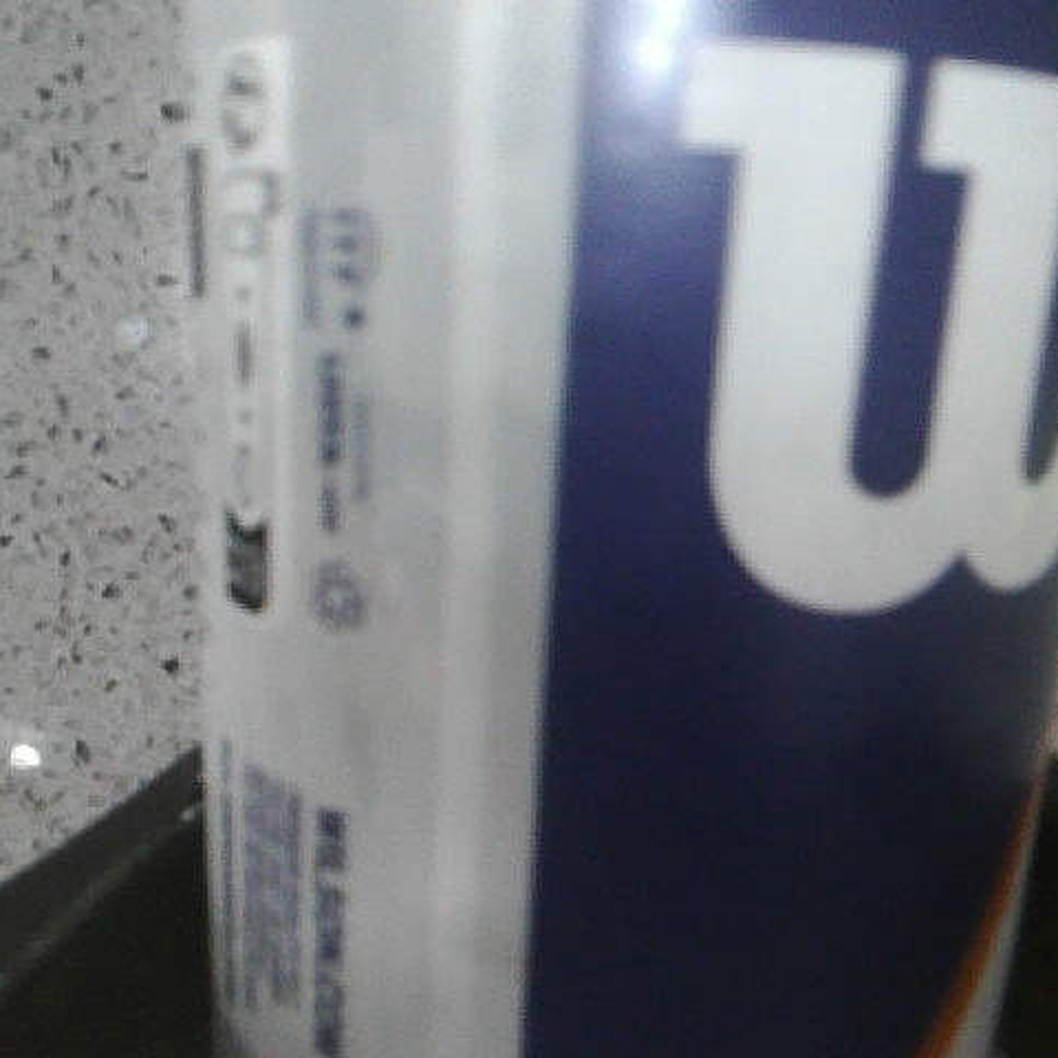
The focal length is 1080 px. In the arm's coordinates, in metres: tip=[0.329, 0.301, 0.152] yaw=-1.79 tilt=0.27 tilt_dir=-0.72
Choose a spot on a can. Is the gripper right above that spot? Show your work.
Can: at (655, 342)
Spot straight below the gripper: (635, 801)
Gap right in the image ≈ -0.005 m
Gap up in the image ≈ 0.047 m
Image right, in the arm's axes = (cos(yaw), sin(yaw)) = (cos(-1.79), sin(-1.79)) = (-0.217, -0.976)
Image up, in the arm's axes = (-sin(yaw), cos(yaw)) = (0.976, -0.217)
Move = gap right × image right + gap up × image up = -0.005 × (-0.217, -0.976) + 0.047 × (0.976, -0.217) = (0.047, -0.005) m
Target = tip + move = (0.329, 0.301) + (0.047, -0.005) = (0.376, 0.296) m
Distance to move = √(0.047² + (-0.005)²) = 0.047 m
Lined up (within 0.02 m)? 0.047 ≥ 0.02, so no
